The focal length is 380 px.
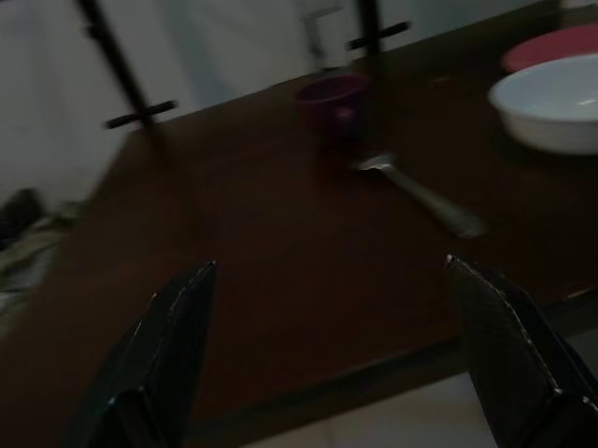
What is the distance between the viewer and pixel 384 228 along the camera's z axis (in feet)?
0.998

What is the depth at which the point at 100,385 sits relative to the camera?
6.5 centimetres

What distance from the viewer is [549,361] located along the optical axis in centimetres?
6.8

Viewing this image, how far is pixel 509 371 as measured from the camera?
0.076 m

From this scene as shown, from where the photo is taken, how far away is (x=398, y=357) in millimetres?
212

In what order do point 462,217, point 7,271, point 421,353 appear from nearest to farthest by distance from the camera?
1. point 421,353
2. point 462,217
3. point 7,271

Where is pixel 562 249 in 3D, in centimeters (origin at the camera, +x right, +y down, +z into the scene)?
(16.2, 1.8, 23.6)

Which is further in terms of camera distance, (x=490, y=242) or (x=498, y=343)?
(x=490, y=242)

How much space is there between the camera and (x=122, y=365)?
0.222ft

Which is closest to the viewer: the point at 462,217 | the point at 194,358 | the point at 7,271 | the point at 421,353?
the point at 194,358

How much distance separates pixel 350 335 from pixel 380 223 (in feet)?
0.361

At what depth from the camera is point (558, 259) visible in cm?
23.2

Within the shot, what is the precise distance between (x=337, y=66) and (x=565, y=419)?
2.199 feet

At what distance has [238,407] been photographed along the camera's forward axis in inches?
8.50

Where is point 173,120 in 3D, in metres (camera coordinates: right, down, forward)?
(-0.287, -0.223, 0.840)

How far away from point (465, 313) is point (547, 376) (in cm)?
3.2

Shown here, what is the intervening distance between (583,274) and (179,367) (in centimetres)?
23.4

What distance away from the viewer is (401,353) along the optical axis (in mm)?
213

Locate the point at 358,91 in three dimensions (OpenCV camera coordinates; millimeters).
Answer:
(64, -153, 445)

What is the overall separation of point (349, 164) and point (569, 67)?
0.233 meters

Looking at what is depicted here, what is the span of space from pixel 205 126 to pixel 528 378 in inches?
29.55

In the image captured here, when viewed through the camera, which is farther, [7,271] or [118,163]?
[7,271]

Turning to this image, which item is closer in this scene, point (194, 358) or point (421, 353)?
point (194, 358)
